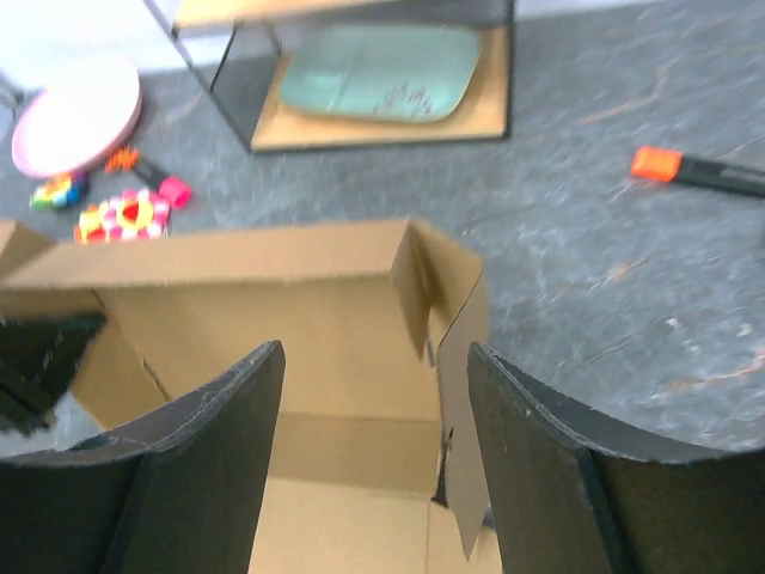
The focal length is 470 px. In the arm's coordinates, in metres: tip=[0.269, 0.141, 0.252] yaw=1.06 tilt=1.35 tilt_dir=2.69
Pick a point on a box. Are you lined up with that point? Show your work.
Box: at (375, 305)
Spot straight below the gripper: (457, 455)
Error right in the picture ≈ -0.036 m
Error up in the picture ≈ 0.083 m
Picture right, in the arm's axes = (cos(yaw), sin(yaw)) = (cos(1.06), sin(1.06)) = (0.489, 0.872)
Picture up, in the arm's axes = (-sin(yaw), cos(yaw)) = (-0.872, 0.489)
Move = error right × picture right + error up × picture up = -0.036 × (0.489, 0.872) + 0.083 × (-0.872, 0.489) = (-0.090, 0.009) m
Goal = tip + move = (0.269, 0.141) + (-0.090, 0.009) = (0.179, 0.150) m
Length of the move = √((-0.090)² + 0.009²) = 0.090 m
Lined up (within 0.02 m)? 0.090 ≥ 0.02, so no
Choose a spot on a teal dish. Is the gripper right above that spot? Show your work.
Teal dish: at (404, 72)
Spot straight below the gripper: (457, 455)
Error right in the picture ≈ -0.022 m
Error up in the picture ≈ 0.396 m
Picture right, in the arm's axes = (cos(yaw), sin(yaw)) = (cos(1.06), sin(1.06)) = (0.489, 0.872)
Picture up, in the arm's axes = (-sin(yaw), cos(yaw)) = (-0.872, 0.489)
Move = error right × picture right + error up × picture up = -0.022 × (0.489, 0.872) + 0.396 × (-0.872, 0.489) = (-0.356, 0.174) m
Goal = tip + move = (0.269, 0.141) + (-0.356, 0.174) = (-0.087, 0.315) m
Length of the move = √((-0.356)² + 0.174²) = 0.396 m
Lined up (within 0.02 m)? 0.396 ≥ 0.02, so no
